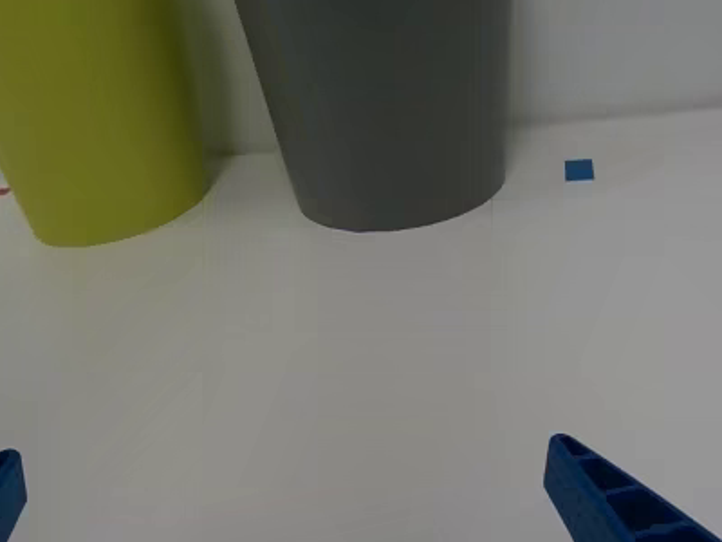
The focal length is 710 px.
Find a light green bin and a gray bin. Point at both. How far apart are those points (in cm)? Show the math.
Light green bin: pixel (82, 85), depth ≈ 49.7 cm
Gray bin: pixel (381, 24), depth ≈ 41.1 cm
Difference across the image ≈ 20.0 cm
Depth difference = 49.7 - 41.1 = 8.6 cm
Straight-line distance = √(difference across the image² + depth difference²) = √(20.0² + 8.6²) = 21.8 cm
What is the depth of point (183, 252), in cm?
51.8
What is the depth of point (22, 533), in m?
0.302
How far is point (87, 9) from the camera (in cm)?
47.4
